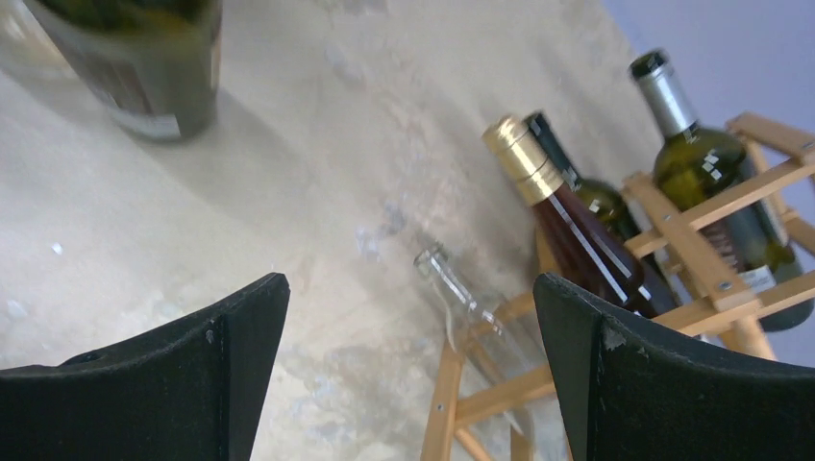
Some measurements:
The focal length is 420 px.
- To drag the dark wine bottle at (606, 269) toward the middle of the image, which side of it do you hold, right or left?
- left
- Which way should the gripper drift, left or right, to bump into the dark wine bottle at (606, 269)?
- right
